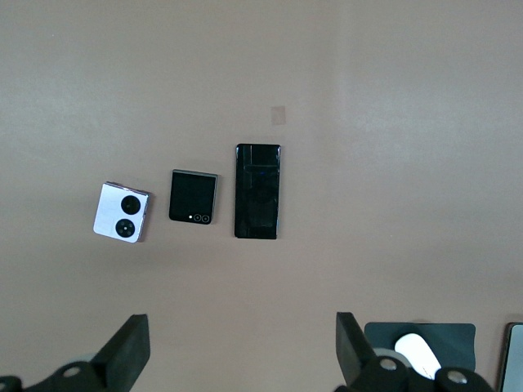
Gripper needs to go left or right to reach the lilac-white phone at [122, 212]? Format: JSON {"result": "left"}
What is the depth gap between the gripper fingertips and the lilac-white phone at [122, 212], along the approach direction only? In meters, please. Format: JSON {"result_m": 0.355}
